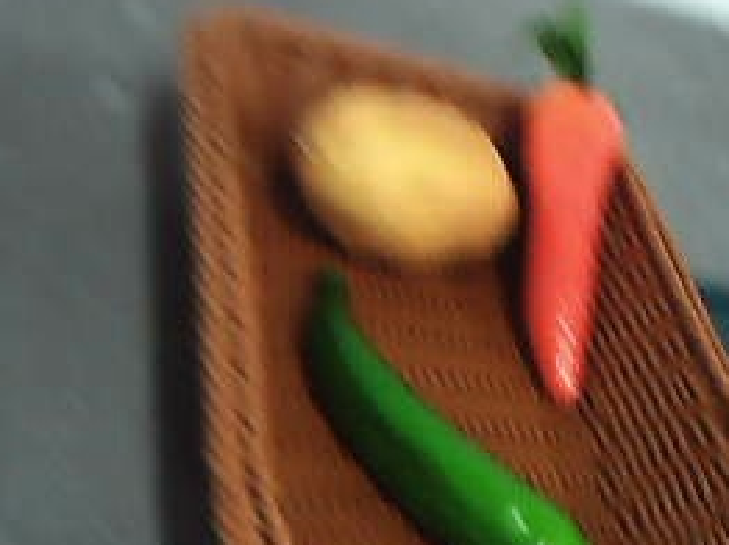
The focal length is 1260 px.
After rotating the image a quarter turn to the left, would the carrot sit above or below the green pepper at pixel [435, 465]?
above
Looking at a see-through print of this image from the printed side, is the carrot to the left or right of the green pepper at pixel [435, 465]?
right
